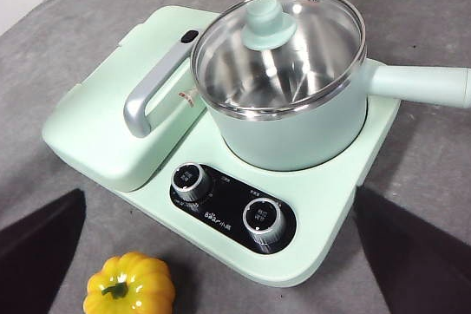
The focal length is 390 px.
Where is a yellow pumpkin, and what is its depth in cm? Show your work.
Position in the image: (132, 285)
Edges: (88, 283), (172, 283)
Apparent size = 172 - 88 = 84 px
Physical size: about 7.7 cm
Distance = focal length * physical size / apparent size = 390 * 7.7 / 84 = 35.8 cm
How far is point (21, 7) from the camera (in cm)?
147.1
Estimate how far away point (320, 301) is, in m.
0.339
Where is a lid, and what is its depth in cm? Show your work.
Position in the image: (283, 51)
Edges: (196, 81), (363, 25)
Apparent size = sqrt((363 - 196)^2 + (81 - 25)^2) = 176 px
Physical size: about 15.4 cm
Distance = focal length * physical size / apparent size = 390 * 15.4 / 176 = 34.1 cm
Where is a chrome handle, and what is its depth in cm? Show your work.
Position in the image: (138, 124)
Edges: (130, 131), (174, 44)
Apparent size = sqrt((174 - 130)^2 + (131 - 44)^2) = 97 px
Physical size: about 10.6 cm
Distance = focal length * physical size / apparent size = 390 * 10.6 / 97 = 42.6 cm
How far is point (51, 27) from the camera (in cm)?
81.0
